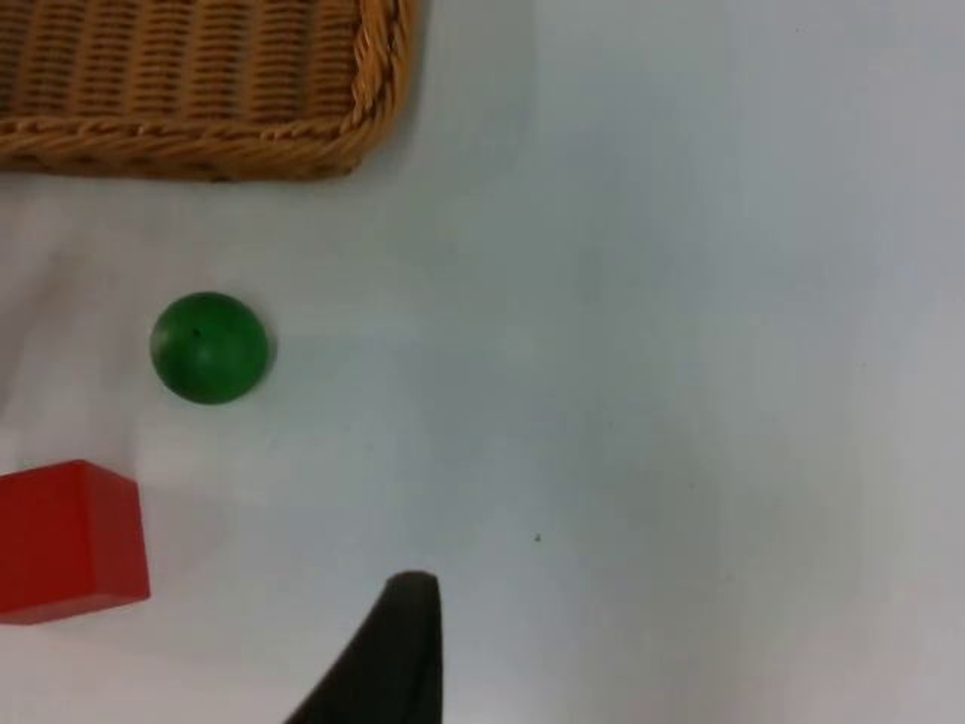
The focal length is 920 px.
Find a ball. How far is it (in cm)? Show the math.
Position in the image: (210, 347)
Edges: (165, 309), (253, 387)
Span in pixels = √((253 - 165)² + (387 - 309)²) = 118 px
Physical span ≈ 4.4 cm
Distance = focal length · physical span / span in pixels = 920 · 4.4 / 118 = 34.3 cm
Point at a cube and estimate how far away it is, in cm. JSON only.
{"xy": [68, 540], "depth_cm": 31.8}
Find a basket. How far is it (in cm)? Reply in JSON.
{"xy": [228, 106], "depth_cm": 41.0}
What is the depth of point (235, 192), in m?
0.412
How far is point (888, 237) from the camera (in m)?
0.393
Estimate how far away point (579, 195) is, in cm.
40.5
